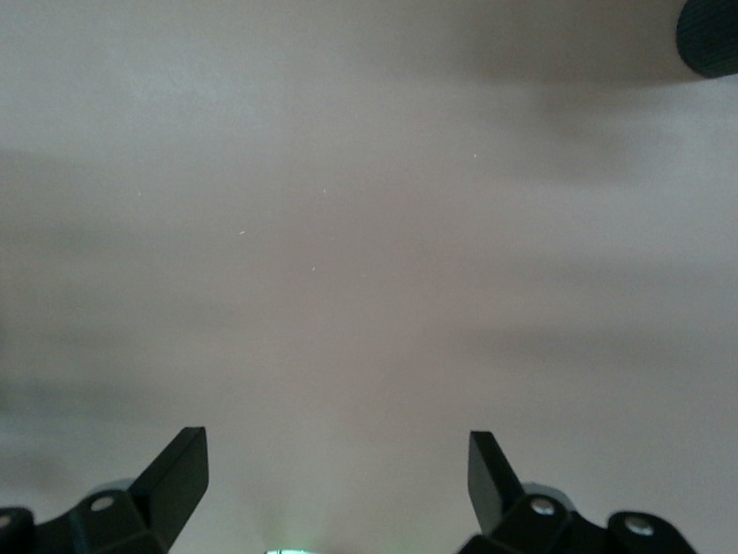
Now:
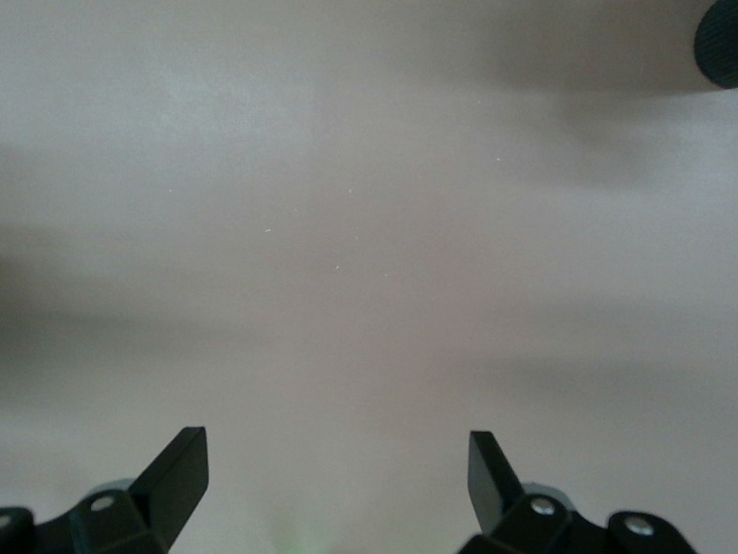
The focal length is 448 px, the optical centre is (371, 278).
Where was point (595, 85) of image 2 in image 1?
[574, 77]
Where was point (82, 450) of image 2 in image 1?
[67, 454]
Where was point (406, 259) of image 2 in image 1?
[384, 259]
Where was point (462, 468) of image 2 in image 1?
[446, 461]
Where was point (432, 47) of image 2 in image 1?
[405, 39]
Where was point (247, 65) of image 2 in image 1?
[211, 61]
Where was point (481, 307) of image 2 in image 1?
[461, 305]
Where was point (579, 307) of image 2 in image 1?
[559, 303]
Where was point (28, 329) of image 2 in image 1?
[3, 337]
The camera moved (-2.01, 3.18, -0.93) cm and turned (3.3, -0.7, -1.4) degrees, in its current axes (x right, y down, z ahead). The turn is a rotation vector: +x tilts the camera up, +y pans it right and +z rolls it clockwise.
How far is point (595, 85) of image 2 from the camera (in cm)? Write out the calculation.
In image 1: (574, 77)
Lens distortion: small
Corrected for the turn = (574, 77) rotated by (-3.3, 0.7, 1.4) degrees = (580, 111)
Parallax in y = 111 − 85 = 26 px
Pixels from centre = 111 − 278 = -167 px
Depth = (focal length × move down − pixels from centre × move ahead) ÷ parallax = (448 × 3.18 − (-167) × (-0.93)) ÷ 26 = (1424.64 − 155.31) ÷ 26 = 1269.33 ÷ 26 = 48.8 cm
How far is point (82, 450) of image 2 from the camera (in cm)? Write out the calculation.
In image 1: (67, 454)
Lens distortion: small
Corrected for the turn = (67, 454) rotated by (-3.3, 0.7, 1.4) degrees = (63, 475)
Parallax in y = 475 − 450 = 25 px
Pixels from centre = 475 − 278 = 197 px
Depth = (focal length × move down − pixels from centre × move ahead) ÷ parallax = (448 × 3.18 − 197 × (-0.93)) ÷ 25 = (1424.64 − (-183.21)) ÷ 25 = 1607.85 ÷ 25 = 64.3 cm
